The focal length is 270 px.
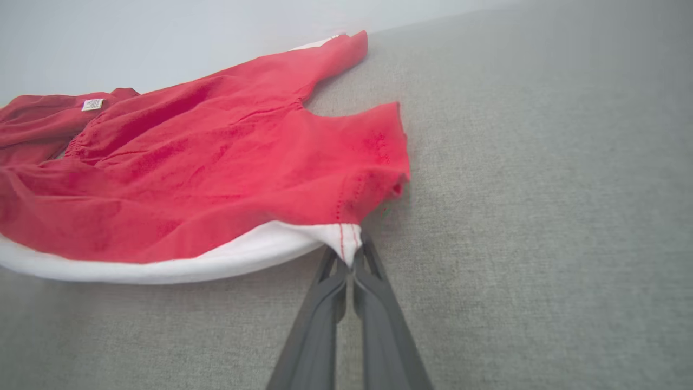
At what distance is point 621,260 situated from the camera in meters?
0.109

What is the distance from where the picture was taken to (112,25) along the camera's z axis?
0.582 m

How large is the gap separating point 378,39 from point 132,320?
1.188ft

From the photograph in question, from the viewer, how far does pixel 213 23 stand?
56.2 cm

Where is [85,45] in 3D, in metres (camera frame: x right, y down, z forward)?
(-0.646, -0.417, 0.620)

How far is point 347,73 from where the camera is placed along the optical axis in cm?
26.8

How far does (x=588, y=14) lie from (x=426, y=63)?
6.74 inches

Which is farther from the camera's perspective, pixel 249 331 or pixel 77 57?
pixel 77 57

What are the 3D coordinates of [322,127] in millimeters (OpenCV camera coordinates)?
(-18, -62, 188)

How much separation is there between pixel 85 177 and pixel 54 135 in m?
0.253

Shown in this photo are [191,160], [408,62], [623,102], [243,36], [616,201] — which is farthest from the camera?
[243,36]

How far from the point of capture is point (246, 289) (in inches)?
5.60

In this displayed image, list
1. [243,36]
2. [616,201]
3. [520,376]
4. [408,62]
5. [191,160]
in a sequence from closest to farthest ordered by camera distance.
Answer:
1. [520,376]
2. [616,201]
3. [191,160]
4. [408,62]
5. [243,36]

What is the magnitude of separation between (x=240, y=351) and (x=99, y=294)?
12.3 cm

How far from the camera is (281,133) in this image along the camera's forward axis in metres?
0.207

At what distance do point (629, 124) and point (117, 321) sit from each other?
322 millimetres

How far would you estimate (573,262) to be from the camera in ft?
0.370

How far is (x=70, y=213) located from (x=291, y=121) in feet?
0.548

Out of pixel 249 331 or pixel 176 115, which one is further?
pixel 176 115

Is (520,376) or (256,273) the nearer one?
(520,376)

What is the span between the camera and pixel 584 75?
0.593 ft

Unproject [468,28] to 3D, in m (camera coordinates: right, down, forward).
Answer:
(0.128, -0.198, 0.280)

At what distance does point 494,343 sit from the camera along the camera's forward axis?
10.4cm
